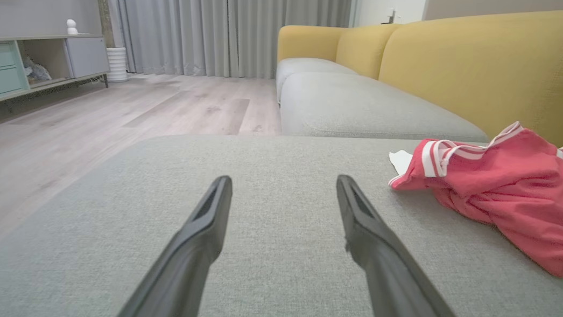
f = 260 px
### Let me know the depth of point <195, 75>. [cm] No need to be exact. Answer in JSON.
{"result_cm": 363}

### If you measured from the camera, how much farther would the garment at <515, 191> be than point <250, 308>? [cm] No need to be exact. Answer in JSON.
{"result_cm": 5}

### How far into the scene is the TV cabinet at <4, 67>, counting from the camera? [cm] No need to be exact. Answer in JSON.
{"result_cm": 154}

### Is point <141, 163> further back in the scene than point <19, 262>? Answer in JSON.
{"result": true}

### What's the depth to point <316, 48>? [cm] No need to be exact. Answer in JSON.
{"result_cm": 275}

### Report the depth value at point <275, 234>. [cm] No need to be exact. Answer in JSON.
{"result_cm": 25}

